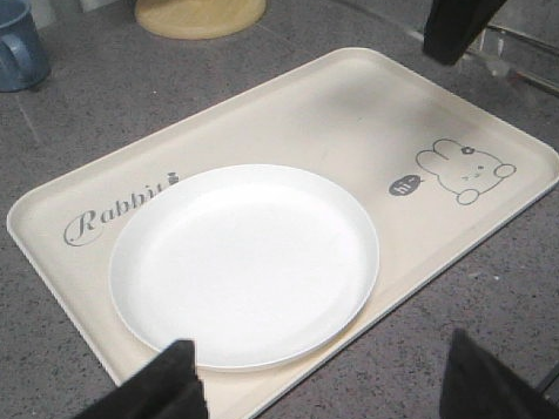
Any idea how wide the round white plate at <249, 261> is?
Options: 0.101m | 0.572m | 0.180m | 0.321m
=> 0.180m
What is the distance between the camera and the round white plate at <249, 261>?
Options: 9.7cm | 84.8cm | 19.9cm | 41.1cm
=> 41.1cm
